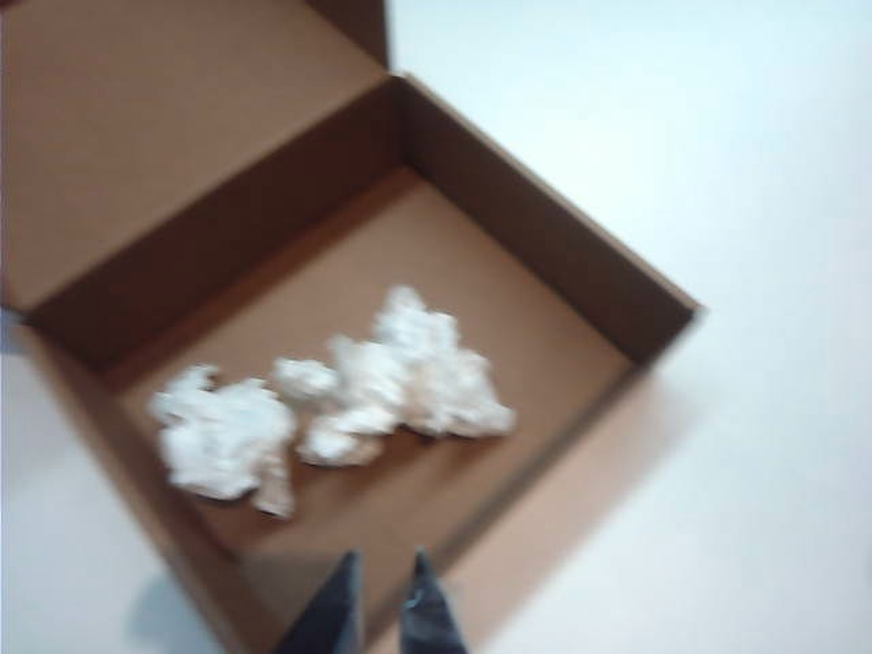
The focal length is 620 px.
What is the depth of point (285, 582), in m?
0.256
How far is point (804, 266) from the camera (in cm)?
31.9
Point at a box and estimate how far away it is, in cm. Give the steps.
Pixel: (225, 180)
Endpoints: (80, 431), (427, 91)
Apparent size = sqrt((427 - 80)^2 + (431 - 91)^2) = 486 px
True size ≈ 20.5 cm
Distance = focal length * true size / apparent size = 620 * 20.5 / 486 = 26.2 cm
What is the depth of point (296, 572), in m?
0.258
